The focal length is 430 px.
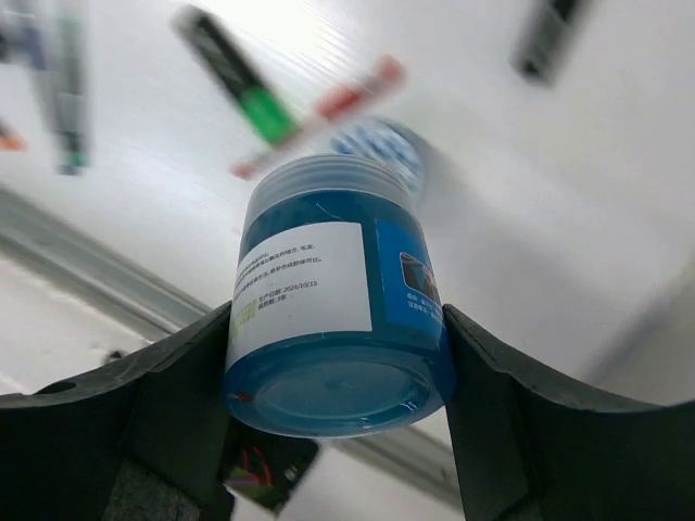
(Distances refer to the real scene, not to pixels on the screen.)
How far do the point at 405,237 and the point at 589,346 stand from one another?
0.309 m

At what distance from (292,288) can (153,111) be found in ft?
0.999

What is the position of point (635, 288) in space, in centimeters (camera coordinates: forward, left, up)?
(33.6, -22.2, -2.4)

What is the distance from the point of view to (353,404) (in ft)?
0.387

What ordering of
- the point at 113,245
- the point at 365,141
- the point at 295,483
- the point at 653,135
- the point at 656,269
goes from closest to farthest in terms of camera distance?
1. the point at 365,141
2. the point at 653,135
3. the point at 656,269
4. the point at 113,245
5. the point at 295,483

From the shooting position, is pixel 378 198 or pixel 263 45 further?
pixel 263 45

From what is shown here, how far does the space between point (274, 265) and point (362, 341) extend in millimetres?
33

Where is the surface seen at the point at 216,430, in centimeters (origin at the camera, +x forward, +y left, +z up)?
(11.4, 3.8, -4.6)

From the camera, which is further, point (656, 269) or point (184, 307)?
point (184, 307)

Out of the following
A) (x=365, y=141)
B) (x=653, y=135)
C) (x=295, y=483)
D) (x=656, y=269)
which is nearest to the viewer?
(x=365, y=141)

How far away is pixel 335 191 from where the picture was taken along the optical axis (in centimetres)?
12.5

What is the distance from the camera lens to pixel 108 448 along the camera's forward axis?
6.5cm

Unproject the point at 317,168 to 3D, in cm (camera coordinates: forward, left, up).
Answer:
(13.4, 1.2, 2.8)

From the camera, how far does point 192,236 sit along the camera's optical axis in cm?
37.2

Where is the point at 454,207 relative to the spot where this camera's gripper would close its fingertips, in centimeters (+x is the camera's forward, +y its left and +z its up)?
(18.5, -8.2, 5.8)

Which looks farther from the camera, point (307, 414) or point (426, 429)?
point (426, 429)

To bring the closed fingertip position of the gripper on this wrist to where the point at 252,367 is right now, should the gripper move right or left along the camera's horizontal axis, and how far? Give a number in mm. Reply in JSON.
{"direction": "left", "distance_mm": 18}

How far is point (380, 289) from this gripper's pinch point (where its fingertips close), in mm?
48

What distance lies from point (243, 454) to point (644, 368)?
0.381m

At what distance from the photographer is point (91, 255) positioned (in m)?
0.393

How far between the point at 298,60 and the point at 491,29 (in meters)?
0.138

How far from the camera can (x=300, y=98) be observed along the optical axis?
322mm

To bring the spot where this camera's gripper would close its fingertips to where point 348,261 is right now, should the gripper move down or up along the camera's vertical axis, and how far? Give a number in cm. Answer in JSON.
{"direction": "up", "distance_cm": 1.8}

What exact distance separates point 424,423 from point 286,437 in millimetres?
136

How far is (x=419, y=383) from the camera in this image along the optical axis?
11.0 cm

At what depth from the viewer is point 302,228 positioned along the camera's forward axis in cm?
11.6

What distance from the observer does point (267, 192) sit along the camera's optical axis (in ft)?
0.448
